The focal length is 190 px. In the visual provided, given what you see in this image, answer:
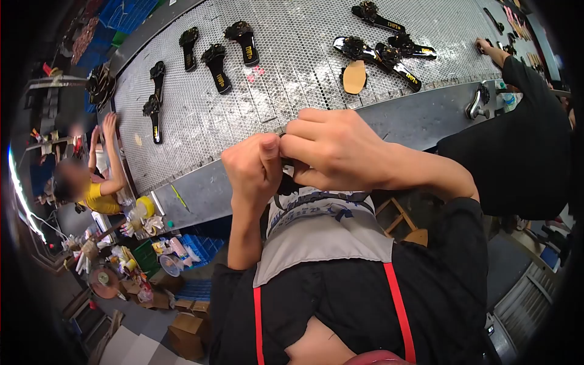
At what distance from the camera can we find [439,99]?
1.899 feet

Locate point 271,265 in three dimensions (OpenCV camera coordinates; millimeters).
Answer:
(-33, 126, 236)

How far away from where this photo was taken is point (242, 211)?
269 millimetres

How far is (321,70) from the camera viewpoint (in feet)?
2.12

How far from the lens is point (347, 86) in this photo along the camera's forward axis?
0.60 metres

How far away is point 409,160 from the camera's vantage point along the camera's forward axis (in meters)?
0.20

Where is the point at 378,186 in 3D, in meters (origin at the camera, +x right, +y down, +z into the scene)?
(0.095, 0.014, 0.199)

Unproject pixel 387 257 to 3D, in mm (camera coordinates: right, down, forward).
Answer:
(114, 102, 195)

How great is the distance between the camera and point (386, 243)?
22.5 centimetres

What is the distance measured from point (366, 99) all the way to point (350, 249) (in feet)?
2.05

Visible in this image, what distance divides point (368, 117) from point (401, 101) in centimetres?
16.0

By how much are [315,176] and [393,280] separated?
0.503 feet

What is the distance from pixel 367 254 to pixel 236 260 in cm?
25.0

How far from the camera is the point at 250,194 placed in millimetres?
233

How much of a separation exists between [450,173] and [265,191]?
0.29 metres

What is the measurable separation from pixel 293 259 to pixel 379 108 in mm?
627

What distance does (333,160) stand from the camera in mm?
171

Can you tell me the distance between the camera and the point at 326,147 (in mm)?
169
